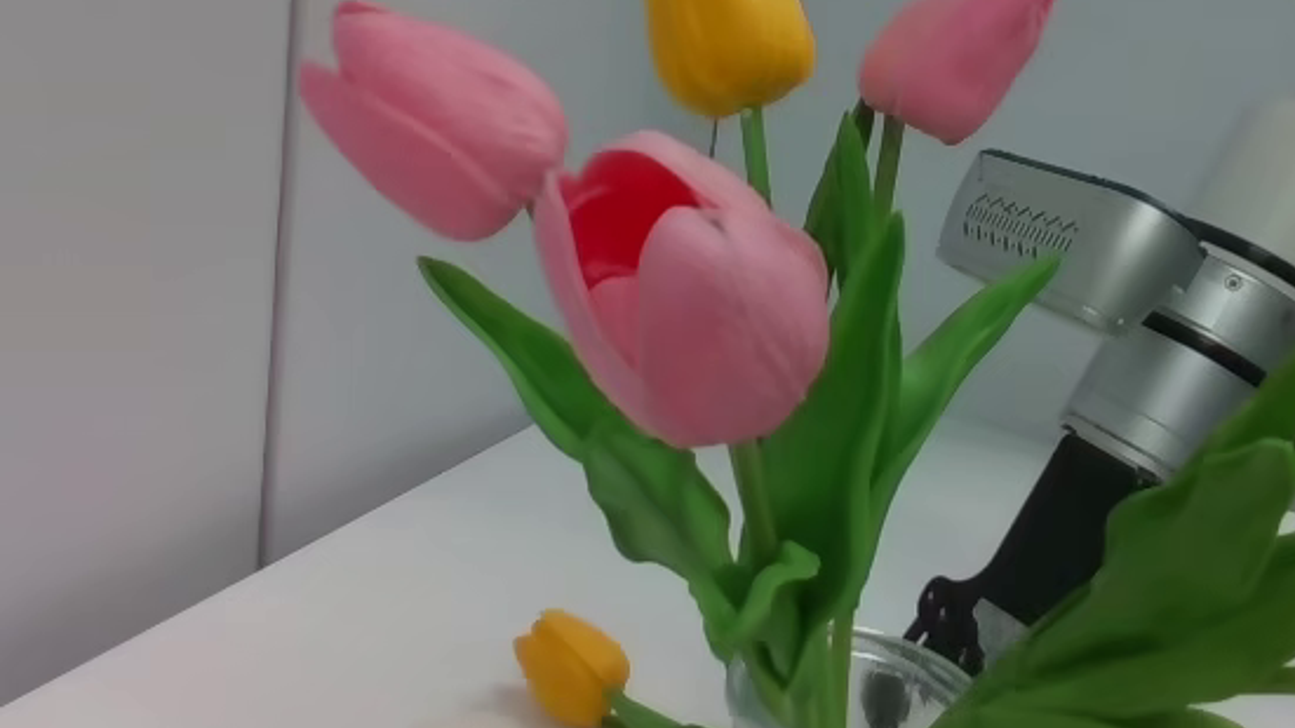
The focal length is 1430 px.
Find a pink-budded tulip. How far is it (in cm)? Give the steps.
Position in the image: (440, 120)
Edge pixels: (379, 189), (478, 40)
Apparent span = √((478 − 379)² + (189 − 40)²) = 179 px
Real span ≈ 3.0 cm
Depth = focal length × real span / apparent span = 1430 × 3.0 / 179 = 24.0 cm
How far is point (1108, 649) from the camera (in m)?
0.26
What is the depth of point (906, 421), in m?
0.32
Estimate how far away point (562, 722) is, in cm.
55.5
